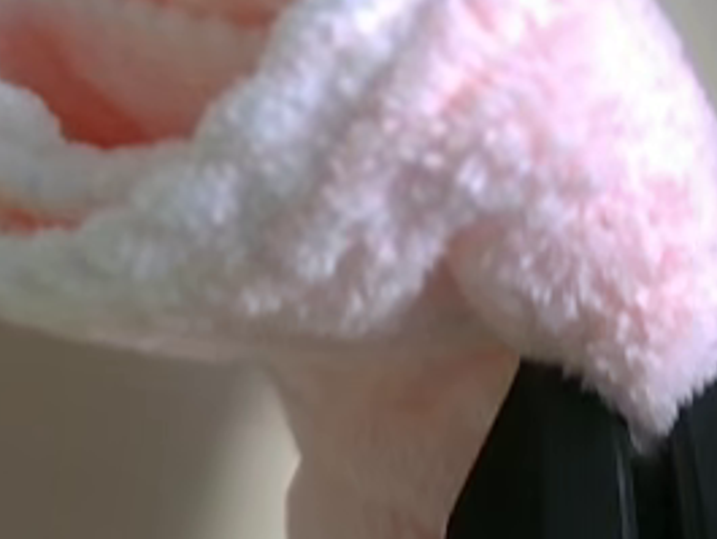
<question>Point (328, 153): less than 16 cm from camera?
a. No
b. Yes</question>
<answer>b</answer>
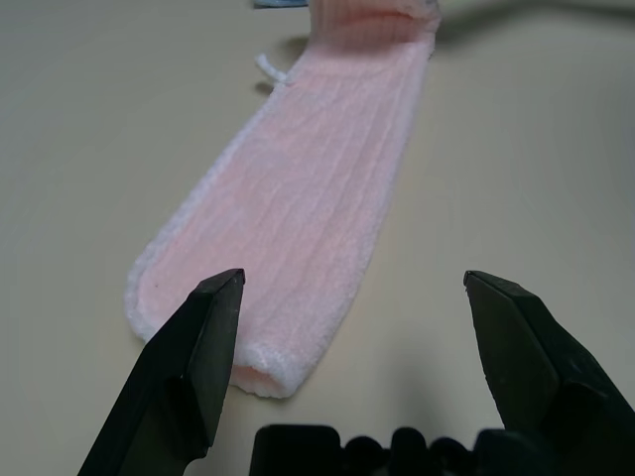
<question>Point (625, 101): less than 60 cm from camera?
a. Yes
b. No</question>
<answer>a</answer>
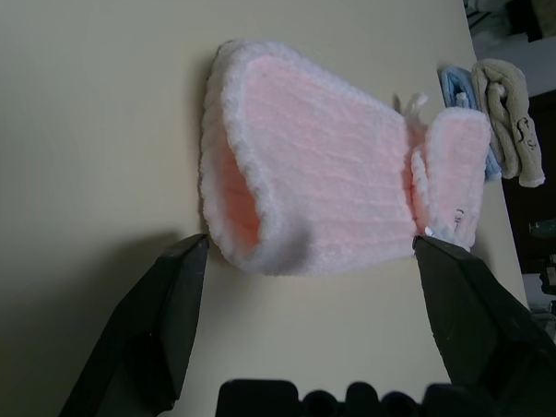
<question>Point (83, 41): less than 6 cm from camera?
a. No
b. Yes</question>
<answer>a</answer>
